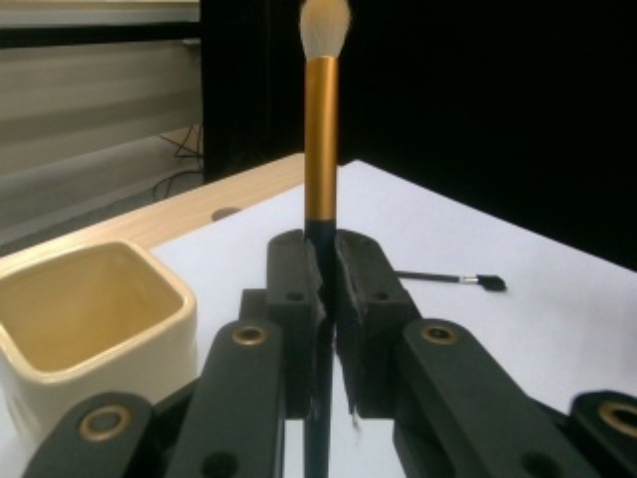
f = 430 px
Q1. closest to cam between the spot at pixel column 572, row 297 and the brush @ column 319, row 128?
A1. The brush @ column 319, row 128.

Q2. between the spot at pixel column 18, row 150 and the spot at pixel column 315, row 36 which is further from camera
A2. The spot at pixel column 18, row 150.

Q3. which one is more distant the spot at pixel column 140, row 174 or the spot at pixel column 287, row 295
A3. The spot at pixel column 140, row 174.

